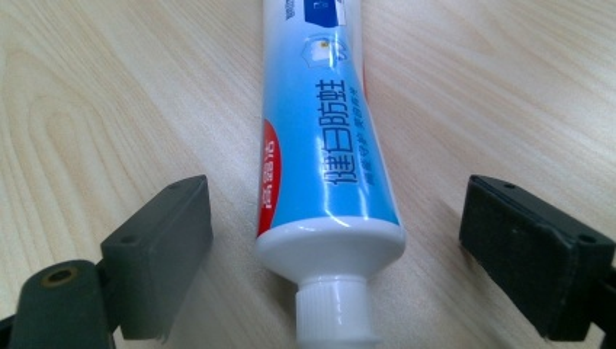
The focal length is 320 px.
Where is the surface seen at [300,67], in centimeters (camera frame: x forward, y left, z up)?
(9.5, 0.2, 3.2)

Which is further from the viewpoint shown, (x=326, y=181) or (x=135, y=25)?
(x=135, y=25)

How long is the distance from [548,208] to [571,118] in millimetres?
86

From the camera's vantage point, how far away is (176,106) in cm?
13.1

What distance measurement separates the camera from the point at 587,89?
0.441 feet

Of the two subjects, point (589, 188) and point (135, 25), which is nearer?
point (589, 188)

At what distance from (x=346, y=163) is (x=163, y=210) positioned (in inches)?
1.73

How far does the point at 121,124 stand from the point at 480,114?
146mm

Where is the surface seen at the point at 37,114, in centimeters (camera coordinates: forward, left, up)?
(13.0, 11.2, 2.5)

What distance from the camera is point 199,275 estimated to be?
101 mm

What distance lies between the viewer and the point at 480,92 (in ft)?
0.441

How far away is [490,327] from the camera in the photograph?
9.4cm

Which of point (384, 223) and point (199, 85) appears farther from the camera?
point (199, 85)

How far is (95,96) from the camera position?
134mm

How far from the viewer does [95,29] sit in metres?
0.155

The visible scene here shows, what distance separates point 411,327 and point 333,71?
0.080m

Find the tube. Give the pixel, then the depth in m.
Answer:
[327,138], 0.081 m

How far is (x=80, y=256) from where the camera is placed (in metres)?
0.104
